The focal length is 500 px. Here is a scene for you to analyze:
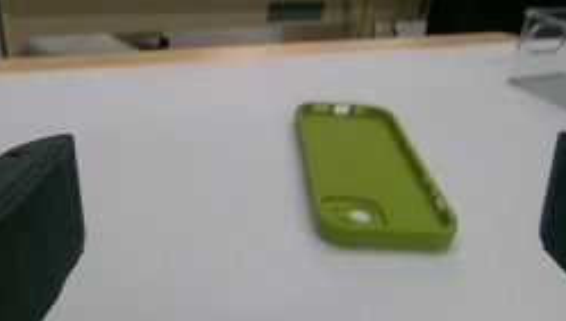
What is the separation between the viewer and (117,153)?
31.5 cm

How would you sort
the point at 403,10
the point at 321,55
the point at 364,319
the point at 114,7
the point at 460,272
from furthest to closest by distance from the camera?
the point at 403,10 > the point at 114,7 > the point at 321,55 > the point at 460,272 > the point at 364,319

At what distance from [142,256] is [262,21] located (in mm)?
1480

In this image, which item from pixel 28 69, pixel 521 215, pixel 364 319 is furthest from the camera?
pixel 28 69

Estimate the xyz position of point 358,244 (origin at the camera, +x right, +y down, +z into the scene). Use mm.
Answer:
(38, 43, 262)

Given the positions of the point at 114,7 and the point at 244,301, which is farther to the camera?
the point at 114,7

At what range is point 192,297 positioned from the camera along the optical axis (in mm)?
221

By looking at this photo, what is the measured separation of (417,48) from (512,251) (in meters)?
0.354

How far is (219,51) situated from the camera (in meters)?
0.563

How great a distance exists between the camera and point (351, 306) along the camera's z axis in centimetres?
22.8

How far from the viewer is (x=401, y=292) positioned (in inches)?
9.37

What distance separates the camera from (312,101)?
419mm

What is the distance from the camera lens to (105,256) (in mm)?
236

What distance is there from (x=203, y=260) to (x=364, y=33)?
5.569 ft

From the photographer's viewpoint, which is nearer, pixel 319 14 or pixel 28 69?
pixel 28 69

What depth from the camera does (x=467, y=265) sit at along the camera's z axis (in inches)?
10.24

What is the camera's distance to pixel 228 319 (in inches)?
8.39

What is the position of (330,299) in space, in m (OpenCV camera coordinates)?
(0.021, 0.062, 0.230)

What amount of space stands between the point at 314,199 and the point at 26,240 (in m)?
0.216

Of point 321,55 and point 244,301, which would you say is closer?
point 244,301

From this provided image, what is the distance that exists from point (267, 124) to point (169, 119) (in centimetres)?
7.3

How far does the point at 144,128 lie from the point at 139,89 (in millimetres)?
71

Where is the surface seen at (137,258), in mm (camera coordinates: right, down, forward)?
(-70, 47, 237)
